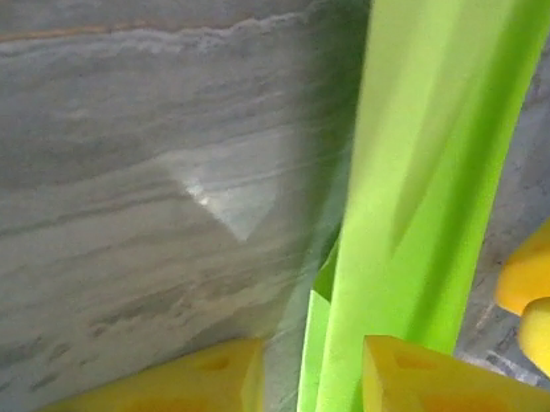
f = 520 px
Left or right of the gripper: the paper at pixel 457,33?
right
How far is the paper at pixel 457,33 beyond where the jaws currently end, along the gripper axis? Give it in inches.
1.4
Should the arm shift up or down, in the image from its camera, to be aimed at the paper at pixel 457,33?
up
